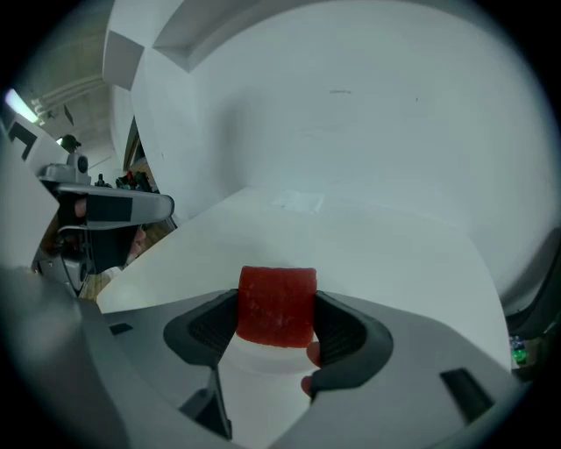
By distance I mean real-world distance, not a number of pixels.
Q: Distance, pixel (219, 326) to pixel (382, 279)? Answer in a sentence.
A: Between pixel (219, 326) and pixel (382, 279), the distance is 215 mm.
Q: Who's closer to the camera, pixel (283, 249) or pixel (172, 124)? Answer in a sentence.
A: Comparing pixel (283, 249) with pixel (172, 124), the nearer to the camera is pixel (283, 249).
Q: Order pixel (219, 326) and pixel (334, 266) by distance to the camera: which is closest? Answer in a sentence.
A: In the depth comparison of pixel (219, 326) and pixel (334, 266), the closer one is pixel (219, 326).
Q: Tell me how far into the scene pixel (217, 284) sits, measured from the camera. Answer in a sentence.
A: Looking through the camera, pixel (217, 284) is about 188 mm away.
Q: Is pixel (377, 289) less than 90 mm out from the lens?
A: no
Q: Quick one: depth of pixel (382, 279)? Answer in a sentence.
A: The camera sees pixel (382, 279) at a depth of 162 mm.
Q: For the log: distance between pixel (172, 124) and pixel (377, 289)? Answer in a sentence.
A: As the crow flies, pixel (172, 124) to pixel (377, 289) is 796 mm.
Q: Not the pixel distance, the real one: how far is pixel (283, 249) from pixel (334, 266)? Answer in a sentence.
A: The distance separating pixel (283, 249) and pixel (334, 266) is roughly 92 mm.
